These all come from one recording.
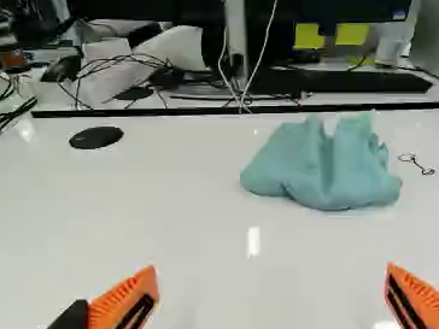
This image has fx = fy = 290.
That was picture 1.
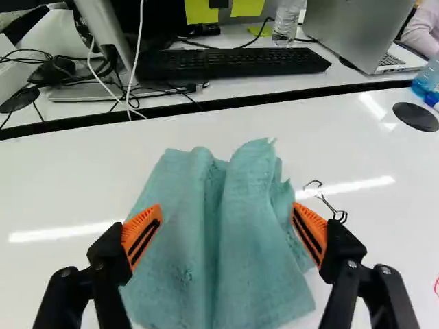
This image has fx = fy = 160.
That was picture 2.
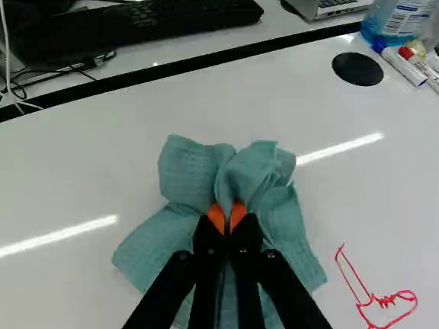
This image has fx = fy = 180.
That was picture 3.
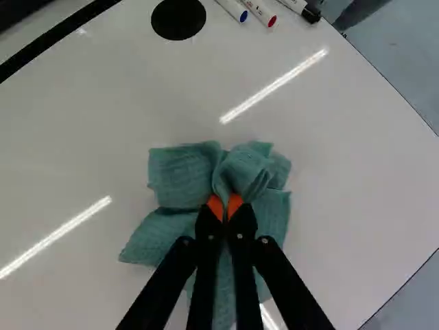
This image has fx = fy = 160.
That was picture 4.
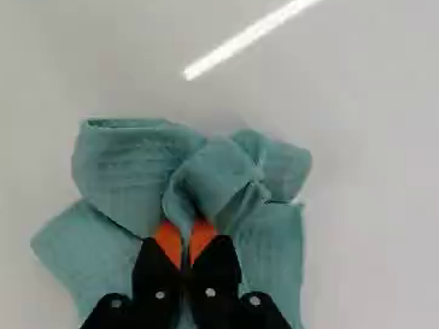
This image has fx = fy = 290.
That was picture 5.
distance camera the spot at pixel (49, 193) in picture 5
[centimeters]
20.6cm
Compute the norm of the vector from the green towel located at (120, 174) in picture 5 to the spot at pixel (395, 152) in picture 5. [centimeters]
20.9cm
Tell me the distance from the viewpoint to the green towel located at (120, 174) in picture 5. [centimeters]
15.9cm
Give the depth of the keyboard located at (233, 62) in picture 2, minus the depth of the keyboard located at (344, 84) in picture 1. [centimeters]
-32.5cm
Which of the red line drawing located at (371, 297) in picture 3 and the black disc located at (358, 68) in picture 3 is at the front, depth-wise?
the red line drawing
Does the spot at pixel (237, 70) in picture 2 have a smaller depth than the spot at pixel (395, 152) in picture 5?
no
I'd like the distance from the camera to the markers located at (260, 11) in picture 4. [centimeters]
25.9cm
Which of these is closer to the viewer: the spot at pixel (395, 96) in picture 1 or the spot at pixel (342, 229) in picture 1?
the spot at pixel (342, 229) in picture 1
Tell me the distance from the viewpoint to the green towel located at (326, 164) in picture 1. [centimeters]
38.9cm
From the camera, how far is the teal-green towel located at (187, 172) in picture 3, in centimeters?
17.1cm
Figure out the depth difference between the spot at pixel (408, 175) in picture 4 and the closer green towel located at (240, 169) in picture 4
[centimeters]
6.7cm
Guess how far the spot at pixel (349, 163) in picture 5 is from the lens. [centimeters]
23.5cm
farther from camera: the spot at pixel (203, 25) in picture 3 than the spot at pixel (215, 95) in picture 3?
yes
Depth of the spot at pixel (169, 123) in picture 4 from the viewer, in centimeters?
24.2cm
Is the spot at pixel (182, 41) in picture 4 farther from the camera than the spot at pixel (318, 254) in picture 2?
yes
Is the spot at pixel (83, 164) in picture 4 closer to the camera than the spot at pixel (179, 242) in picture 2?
no
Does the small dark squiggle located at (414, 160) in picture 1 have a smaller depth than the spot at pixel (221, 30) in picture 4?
no
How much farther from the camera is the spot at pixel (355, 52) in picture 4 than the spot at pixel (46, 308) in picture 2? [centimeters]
17.4cm
